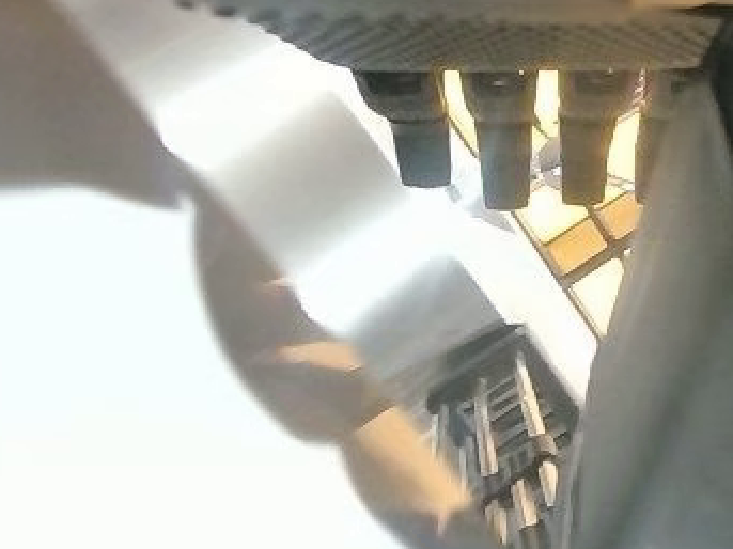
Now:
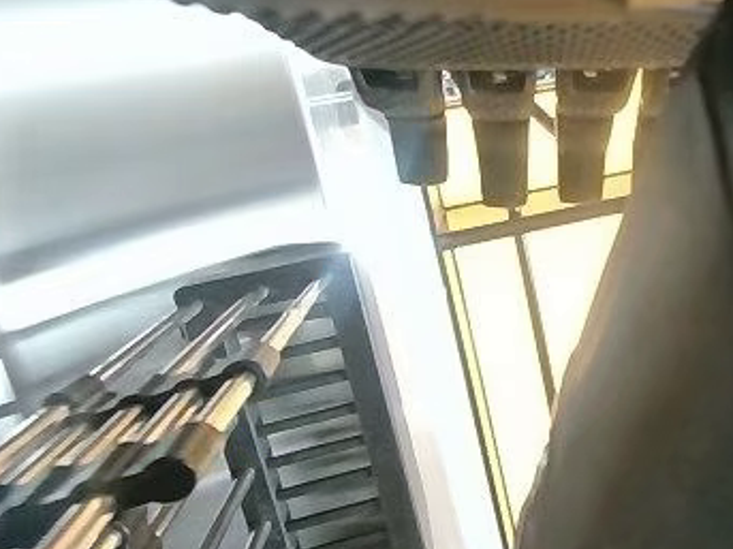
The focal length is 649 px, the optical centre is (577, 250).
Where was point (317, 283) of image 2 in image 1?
[511, 353]
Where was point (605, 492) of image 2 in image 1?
on the gripper
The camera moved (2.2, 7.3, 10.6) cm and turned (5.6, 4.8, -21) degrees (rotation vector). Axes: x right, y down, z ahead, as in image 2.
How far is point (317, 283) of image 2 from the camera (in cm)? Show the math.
In image 1: (511, 353)
Lens distortion: small
With the camera's turn undone = (511, 353) rotated by (-5.6, -4.8, 21) degrees = (409, 378)
Shift in y = 378 - 283 = 95 px
Pixels from centre = 378 - 250 = 128 px
Depth = (focal length * move down - pixels from centre * move ahead) / shift = (649 * 7.3 - 128 * 10.6) / 95 = (4737.7 - 1356.8) / 95 = 3380.9 / 95 = 35.6 cm
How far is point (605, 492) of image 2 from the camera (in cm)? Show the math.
In image 1: it moves with the camera, so can't triangulate
Estimated depth ~ 7.0 cm
